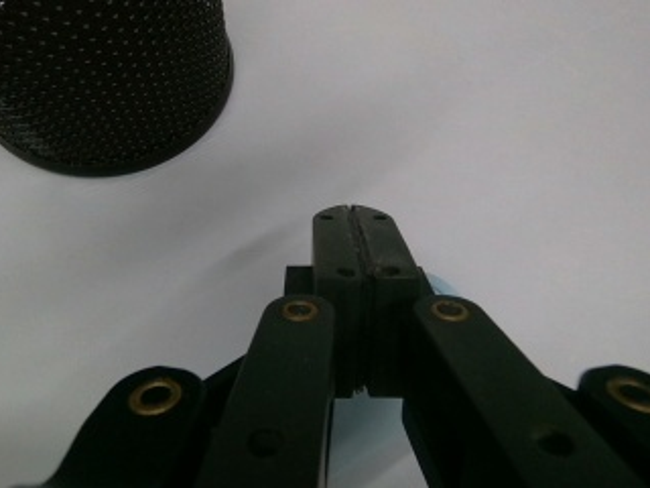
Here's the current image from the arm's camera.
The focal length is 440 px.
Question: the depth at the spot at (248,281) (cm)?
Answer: About 13.0 cm from the camera.

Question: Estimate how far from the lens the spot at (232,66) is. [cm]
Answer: 15.4 cm from the camera.

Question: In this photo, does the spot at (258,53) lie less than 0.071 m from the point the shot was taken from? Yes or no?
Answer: no

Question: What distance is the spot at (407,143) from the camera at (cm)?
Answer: 15.3 cm, roughly.

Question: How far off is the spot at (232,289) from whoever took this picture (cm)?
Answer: The camera is 12.8 cm from the spot at (232,289).

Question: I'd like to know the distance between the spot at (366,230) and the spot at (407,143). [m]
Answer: Around 0.072 m.

